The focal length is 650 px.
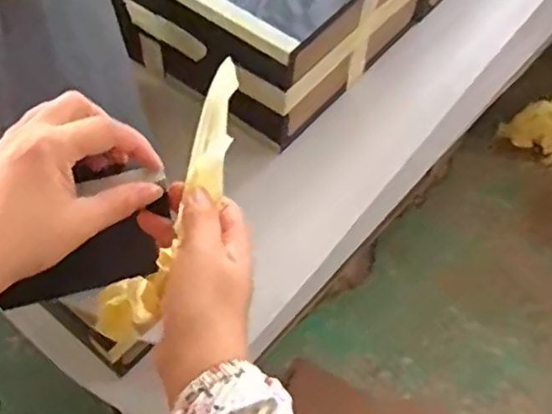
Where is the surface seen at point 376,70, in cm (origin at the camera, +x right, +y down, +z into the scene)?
(9.2, -12.6, 62.3)

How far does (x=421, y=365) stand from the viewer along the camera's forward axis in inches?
33.25

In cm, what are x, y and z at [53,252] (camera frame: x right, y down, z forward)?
(-12.2, 2.5, 34.7)

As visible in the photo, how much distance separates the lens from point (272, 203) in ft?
1.69

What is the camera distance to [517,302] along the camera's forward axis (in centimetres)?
90.3

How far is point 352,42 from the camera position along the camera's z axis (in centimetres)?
55.7

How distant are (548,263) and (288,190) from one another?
57.5cm

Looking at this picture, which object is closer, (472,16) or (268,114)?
(268,114)

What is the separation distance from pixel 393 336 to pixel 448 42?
0.40 meters

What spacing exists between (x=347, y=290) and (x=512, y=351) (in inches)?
8.96

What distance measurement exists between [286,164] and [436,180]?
0.52 metres

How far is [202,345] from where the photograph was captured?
1.090 ft

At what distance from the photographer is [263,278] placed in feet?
1.57

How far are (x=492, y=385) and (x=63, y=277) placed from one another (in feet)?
1.94

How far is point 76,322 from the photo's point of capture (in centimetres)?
49.2

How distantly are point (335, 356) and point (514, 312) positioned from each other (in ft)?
0.85

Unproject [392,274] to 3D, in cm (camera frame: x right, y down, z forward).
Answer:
(16.4, 9.7, 92.6)

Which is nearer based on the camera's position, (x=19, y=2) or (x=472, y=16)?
(x=19, y=2)

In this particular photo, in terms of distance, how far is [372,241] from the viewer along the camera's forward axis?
37.39 inches

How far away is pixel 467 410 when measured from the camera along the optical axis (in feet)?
2.69
